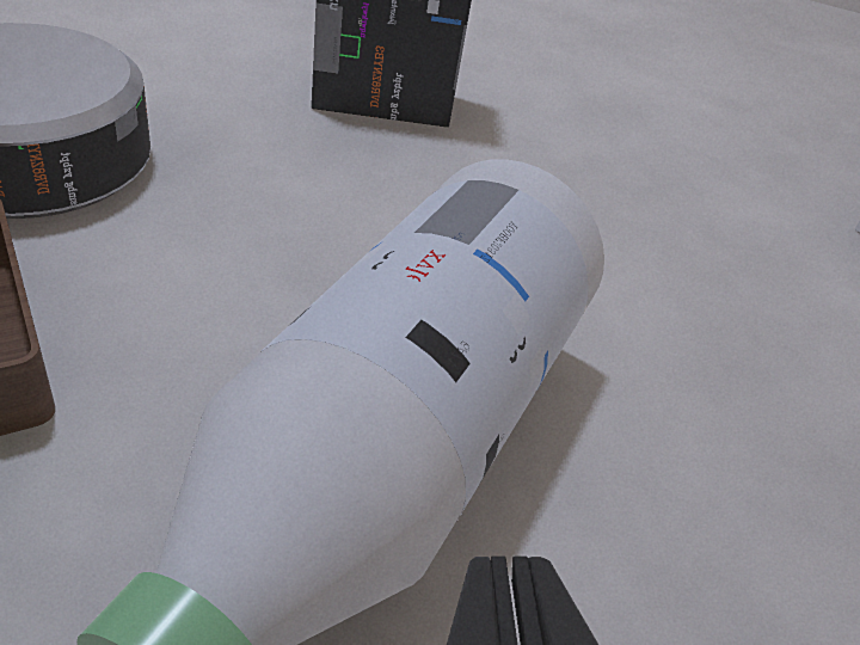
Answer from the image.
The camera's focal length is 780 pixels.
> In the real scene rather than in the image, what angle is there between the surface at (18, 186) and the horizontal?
Approx. 90°
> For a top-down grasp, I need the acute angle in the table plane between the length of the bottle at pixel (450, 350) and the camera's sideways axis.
Approx. 62°
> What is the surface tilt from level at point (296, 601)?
Approx. 62°
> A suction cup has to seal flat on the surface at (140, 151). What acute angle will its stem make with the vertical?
Approx. 90°
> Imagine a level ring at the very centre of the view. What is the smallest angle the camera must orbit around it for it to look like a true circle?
Approx. 48°
